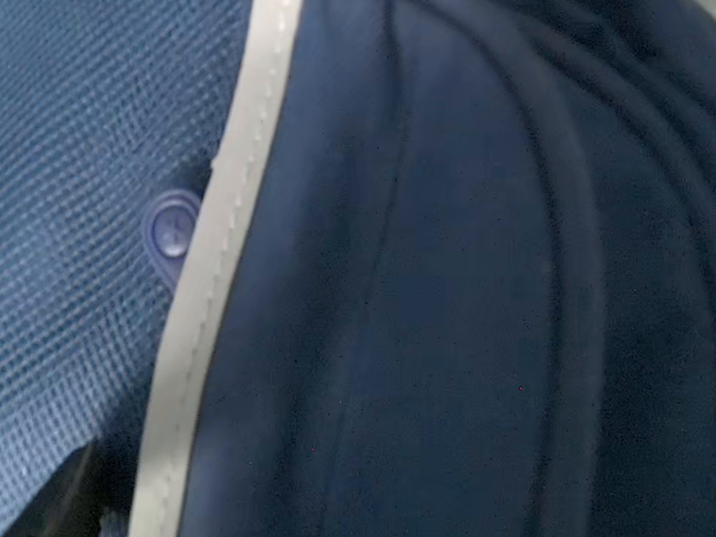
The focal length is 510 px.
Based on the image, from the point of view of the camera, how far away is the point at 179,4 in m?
0.084

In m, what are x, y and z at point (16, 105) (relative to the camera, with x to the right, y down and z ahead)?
(-0.072, -0.032, 0.093)

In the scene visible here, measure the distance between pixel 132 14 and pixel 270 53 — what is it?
0.031 m

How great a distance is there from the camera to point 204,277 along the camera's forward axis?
8.7 centimetres

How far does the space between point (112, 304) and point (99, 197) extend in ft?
0.064

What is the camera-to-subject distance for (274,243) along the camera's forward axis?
0.086 meters

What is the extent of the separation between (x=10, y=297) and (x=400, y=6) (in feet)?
0.295

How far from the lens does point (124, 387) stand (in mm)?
90

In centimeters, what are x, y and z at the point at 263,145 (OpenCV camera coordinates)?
(-1.6, -1.9, 8.3)

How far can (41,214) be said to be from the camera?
0.092m

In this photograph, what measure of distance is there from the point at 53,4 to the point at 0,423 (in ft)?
0.265

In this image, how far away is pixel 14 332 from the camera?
0.303 feet

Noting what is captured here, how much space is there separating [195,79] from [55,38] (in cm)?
3.6

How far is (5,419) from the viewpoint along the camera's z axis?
0.305 ft

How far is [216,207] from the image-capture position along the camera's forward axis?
0.280 feet

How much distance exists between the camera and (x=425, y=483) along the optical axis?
3.45 inches

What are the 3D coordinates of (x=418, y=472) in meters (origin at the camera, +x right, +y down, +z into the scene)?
(0.008, 0.029, 0.088)

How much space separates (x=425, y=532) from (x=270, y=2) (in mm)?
82
